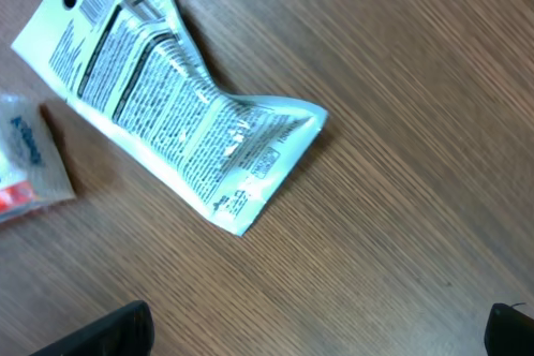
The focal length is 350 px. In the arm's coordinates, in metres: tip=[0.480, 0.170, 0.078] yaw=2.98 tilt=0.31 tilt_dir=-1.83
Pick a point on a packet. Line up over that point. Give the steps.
Packet: pixel (24, 177)
Where the gripper would land: (314, 238)
Offset right in the picture ≈ -0.129 m
Offset up in the picture ≈ 0.034 m
Picture right, in the arm's axes = (cos(yaw), sin(yaw)) = (cos(2.98), sin(2.98)) = (-0.987, 0.161)
Picture up, in the arm's axes = (-sin(yaw), cos(yaw)) = (-0.161, -0.987)
Move = offset right × picture right + offset up × picture up = -0.129 × (-0.987, 0.161) + 0.034 × (-0.161, -0.987) = (0.122, -0.054) m
Goal = tip + move = (0.480, 0.170) + (0.122, -0.054) = (0.602, 0.116) m
Length of the move = √(0.122² + (-0.054)²) = 0.133 m
Lined up to begin with (within 0.02 m)? 0.133 ≥ 0.02, so no
